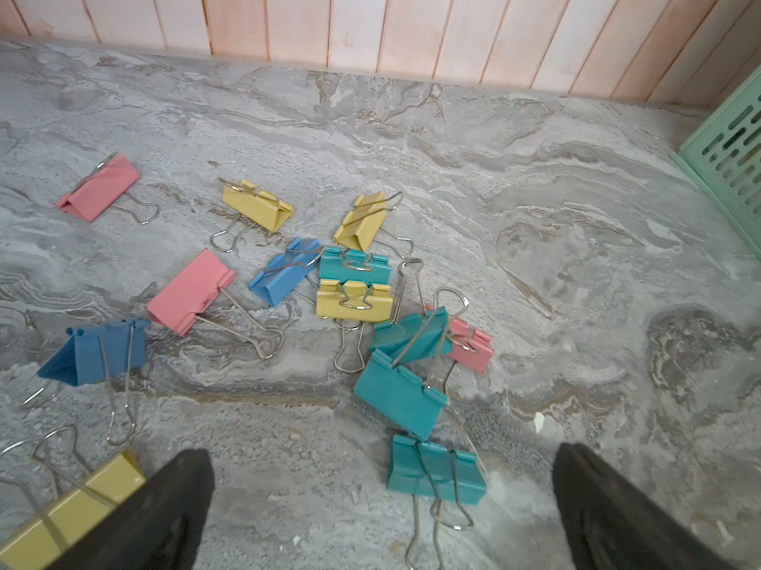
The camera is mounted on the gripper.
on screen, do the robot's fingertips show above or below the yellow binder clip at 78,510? above
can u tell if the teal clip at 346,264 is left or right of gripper left
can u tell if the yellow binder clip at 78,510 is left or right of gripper left
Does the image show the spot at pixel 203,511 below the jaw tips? yes
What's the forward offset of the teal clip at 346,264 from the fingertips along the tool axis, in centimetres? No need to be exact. 15 cm
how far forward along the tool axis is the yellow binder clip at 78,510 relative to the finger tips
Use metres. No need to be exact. 0.03 m
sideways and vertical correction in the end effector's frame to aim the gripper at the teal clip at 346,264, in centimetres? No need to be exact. 2 cm left, 3 cm down
